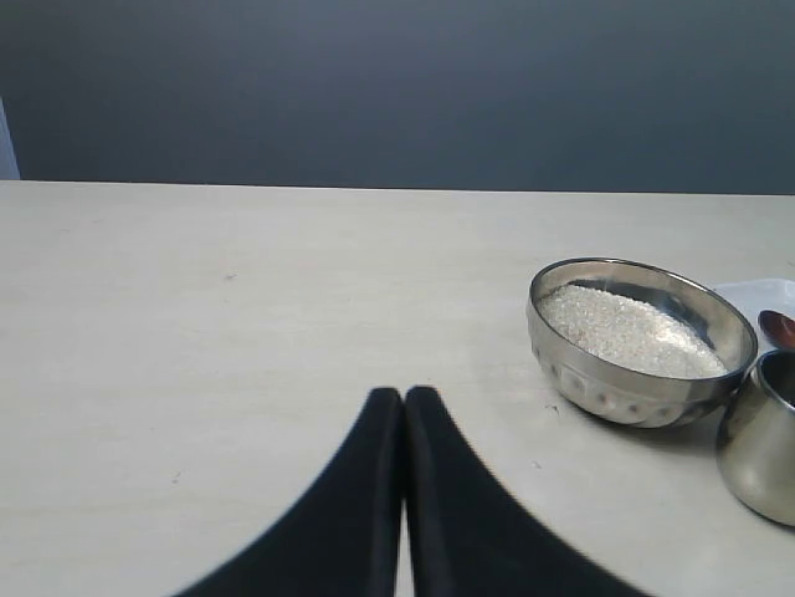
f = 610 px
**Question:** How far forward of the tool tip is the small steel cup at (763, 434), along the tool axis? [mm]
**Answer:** 185

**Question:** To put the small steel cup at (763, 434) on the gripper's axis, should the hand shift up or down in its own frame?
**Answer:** down

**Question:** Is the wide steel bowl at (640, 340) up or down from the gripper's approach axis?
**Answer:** down

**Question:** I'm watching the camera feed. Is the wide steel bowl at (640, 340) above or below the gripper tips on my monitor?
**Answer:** above

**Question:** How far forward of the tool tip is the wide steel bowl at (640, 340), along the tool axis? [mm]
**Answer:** 299

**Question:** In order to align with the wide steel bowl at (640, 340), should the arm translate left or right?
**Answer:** right

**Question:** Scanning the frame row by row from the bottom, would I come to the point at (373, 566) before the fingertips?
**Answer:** yes

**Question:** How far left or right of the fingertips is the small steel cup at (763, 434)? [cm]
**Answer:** right: 20.0

